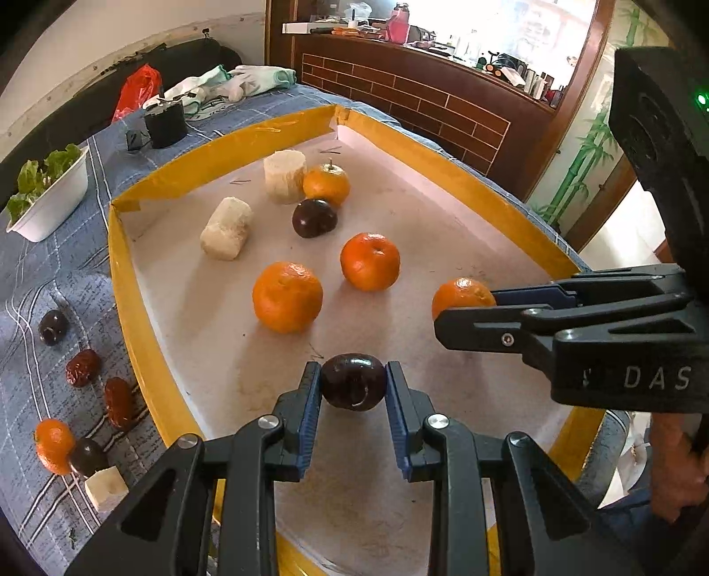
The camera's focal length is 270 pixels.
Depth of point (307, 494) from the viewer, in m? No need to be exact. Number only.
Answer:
0.10
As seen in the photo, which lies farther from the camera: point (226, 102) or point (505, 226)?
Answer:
point (226, 102)
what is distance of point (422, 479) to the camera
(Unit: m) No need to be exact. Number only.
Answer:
0.07
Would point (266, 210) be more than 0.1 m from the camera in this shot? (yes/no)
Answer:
yes
